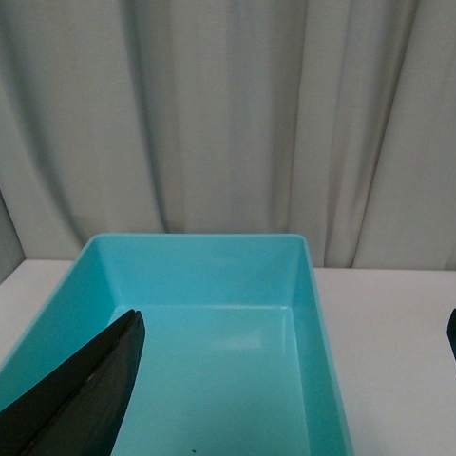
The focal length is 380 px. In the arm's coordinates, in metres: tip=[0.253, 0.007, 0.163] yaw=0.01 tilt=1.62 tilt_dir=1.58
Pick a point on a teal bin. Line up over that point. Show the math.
Teal bin: at (318, 313)
Spot straight below the gripper: below the picture
Gap right in the picture ≈ 0.046 m
Gap up in the picture ≈ 0.164 m
Picture right, in the arm's axes = (cos(yaw), sin(yaw)) = (cos(0.01), sin(0.01)) = (1.000, 0.010)
Picture up, in the arm's axes = (-sin(yaw), cos(yaw)) = (-0.010, 1.000)
Move = gap right · picture right + gap up · picture up = 0.046 · (1.000, 0.010) + 0.164 · (-0.010, 1.000) = (0.044, 0.164) m
New position = tip + move = (0.253, 0.007) + (0.044, 0.164) = (0.297, 0.171) m
Distance to move = √(0.044² + 0.164²) = 0.170 m
Lined up before moving (within 0.02 m)? 0.170 ≥ 0.02, so no
